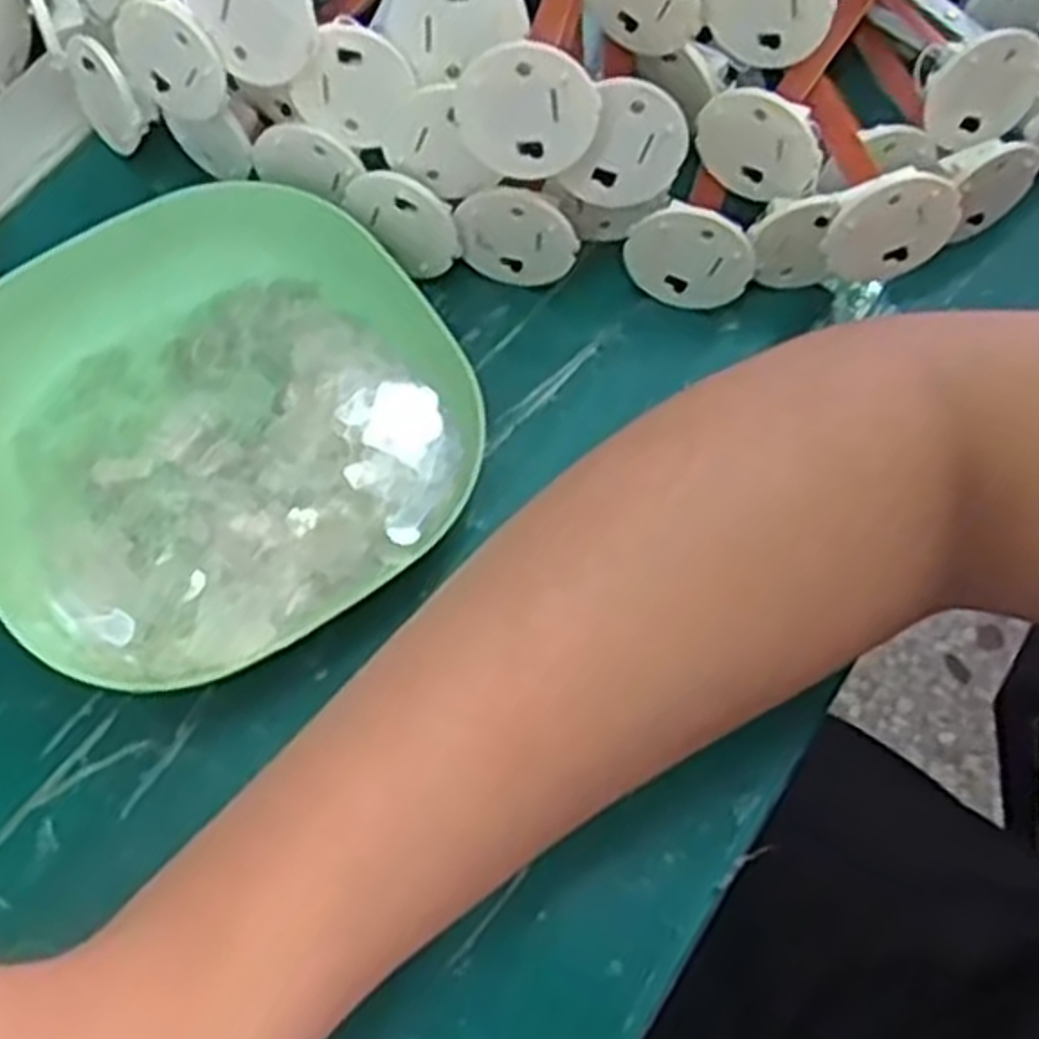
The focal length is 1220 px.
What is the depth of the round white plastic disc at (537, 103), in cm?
33.5
